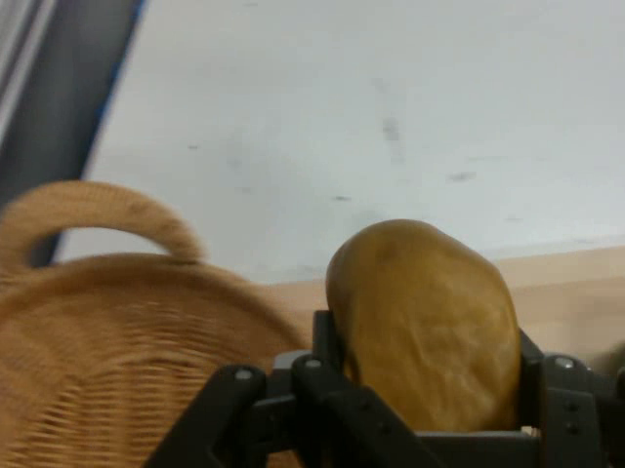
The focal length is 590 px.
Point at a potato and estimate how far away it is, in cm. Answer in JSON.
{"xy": [425, 316], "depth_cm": 14.3}
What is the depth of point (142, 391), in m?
0.359
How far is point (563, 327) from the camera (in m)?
0.363
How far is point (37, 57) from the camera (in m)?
0.488
